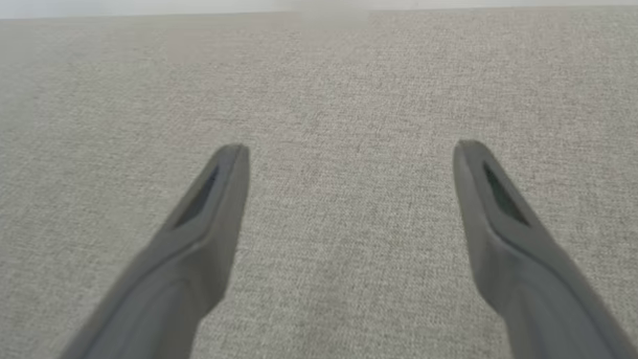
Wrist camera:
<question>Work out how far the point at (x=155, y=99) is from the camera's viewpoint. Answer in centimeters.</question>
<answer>27.2</answer>
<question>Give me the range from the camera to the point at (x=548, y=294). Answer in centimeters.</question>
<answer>7.3</answer>
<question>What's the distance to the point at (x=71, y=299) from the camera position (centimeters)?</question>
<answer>17.8</answer>
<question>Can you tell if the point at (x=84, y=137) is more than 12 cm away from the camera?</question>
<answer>yep</answer>
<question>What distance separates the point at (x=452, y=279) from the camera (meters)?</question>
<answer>0.153</answer>
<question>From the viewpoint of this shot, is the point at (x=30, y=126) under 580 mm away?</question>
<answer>yep</answer>
